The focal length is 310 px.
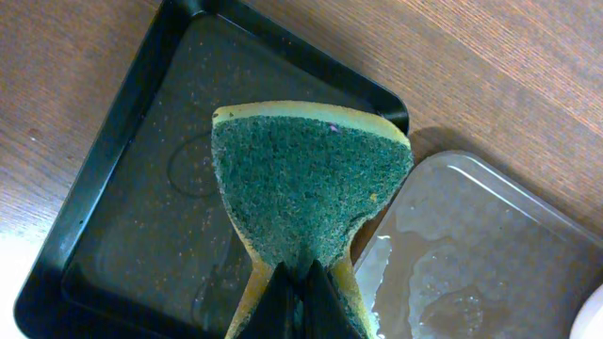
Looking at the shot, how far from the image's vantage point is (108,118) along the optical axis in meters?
0.198

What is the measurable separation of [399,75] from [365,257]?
0.163 metres

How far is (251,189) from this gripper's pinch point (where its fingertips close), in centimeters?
3.3

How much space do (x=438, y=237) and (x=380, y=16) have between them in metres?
0.204

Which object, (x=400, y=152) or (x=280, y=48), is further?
(x=280, y=48)

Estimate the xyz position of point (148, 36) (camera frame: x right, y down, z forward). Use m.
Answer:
(-0.100, -0.087, 0.196)

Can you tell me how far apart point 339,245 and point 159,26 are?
0.195 meters

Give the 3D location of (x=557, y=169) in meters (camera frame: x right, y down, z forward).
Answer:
(0.247, 0.000, 0.294)

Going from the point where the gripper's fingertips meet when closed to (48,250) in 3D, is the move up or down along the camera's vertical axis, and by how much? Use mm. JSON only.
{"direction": "down", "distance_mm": 23}

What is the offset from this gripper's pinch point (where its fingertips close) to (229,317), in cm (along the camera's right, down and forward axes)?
(-6.4, 9.6, 17.3)

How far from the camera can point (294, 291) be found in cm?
8.3

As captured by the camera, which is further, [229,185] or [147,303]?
[147,303]

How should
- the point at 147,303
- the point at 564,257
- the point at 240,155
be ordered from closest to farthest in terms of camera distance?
the point at 240,155 < the point at 147,303 < the point at 564,257

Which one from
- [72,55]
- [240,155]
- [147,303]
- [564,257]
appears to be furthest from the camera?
[564,257]

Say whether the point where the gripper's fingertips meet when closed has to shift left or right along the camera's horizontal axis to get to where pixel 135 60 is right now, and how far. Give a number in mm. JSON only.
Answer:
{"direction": "left", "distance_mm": 107}

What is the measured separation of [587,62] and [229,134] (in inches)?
14.31

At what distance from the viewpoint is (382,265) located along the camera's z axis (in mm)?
280

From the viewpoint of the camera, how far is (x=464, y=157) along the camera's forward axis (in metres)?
0.269

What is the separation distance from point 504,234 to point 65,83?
0.402 meters

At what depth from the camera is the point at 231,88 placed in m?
0.244

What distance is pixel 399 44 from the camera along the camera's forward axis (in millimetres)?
259

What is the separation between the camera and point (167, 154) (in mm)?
244

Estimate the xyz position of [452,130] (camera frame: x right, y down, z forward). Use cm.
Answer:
(13.5, -3.6, 27.4)

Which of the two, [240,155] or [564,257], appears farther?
[564,257]

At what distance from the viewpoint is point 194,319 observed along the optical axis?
0.866 ft

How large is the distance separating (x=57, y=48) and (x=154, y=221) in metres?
0.149

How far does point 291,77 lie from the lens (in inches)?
9.79
